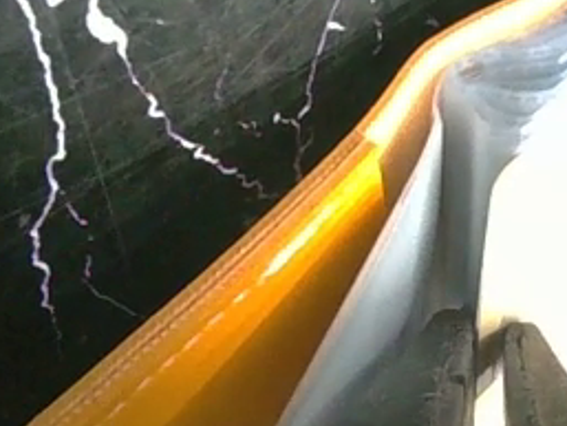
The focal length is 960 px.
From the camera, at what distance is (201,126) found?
99 mm

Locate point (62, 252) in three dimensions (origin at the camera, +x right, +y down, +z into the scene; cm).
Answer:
(-2.0, 0.4, 9.6)

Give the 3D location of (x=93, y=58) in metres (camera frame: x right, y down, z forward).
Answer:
(-0.015, -0.013, 0.086)

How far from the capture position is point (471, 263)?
0.123m

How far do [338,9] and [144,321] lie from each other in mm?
40

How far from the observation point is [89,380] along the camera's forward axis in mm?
98

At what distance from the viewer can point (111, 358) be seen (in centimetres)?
9.9

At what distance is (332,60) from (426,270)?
1.27 inches

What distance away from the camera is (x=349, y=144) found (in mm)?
107

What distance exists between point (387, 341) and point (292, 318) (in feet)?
0.062

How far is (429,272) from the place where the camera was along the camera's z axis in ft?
0.407

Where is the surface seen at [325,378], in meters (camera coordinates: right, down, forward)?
(0.005, 0.019, 0.112)

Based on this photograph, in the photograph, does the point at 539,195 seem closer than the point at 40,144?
No

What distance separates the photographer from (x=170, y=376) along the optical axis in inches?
3.88

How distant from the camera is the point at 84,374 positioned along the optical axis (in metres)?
0.108

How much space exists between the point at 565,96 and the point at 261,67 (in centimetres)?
3.8

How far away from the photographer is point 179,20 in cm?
9.0

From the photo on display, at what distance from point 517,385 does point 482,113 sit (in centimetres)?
3.2
